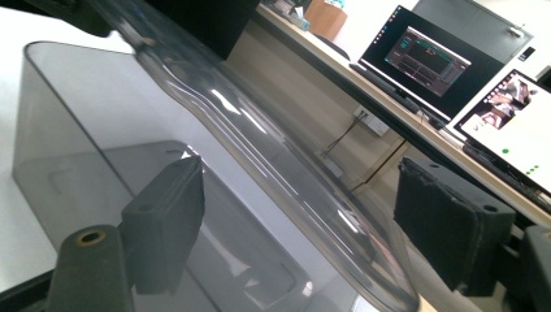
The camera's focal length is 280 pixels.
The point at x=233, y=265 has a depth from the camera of 0.240 m.
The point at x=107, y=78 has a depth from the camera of 0.215 m.
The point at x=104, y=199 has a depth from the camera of 0.134 m.
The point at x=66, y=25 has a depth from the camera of 0.403 m.
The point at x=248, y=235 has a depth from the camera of 0.275 m.
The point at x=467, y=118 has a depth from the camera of 1.417 m.
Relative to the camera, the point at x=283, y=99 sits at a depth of 1.534 m.
